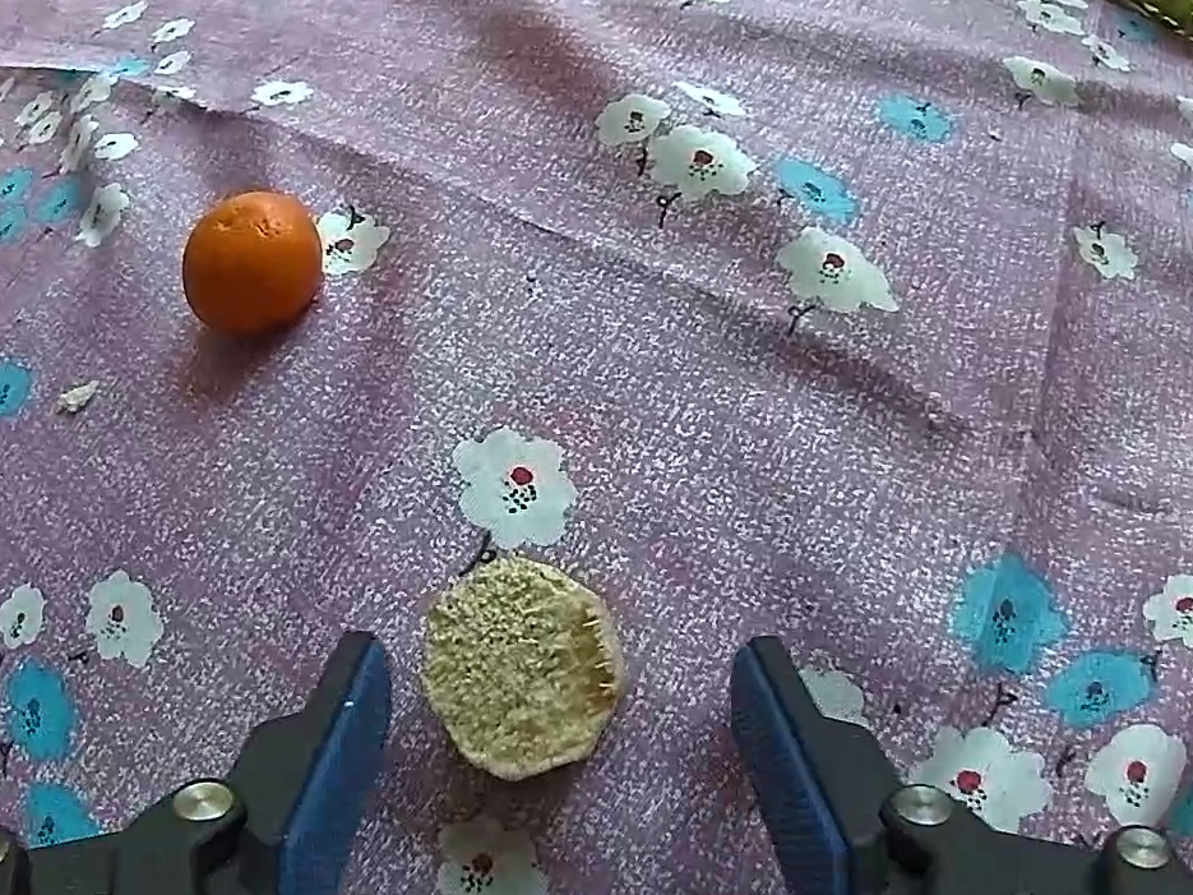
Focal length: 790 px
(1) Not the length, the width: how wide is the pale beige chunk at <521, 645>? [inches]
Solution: 1.2
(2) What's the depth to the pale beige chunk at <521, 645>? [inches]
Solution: 4.4
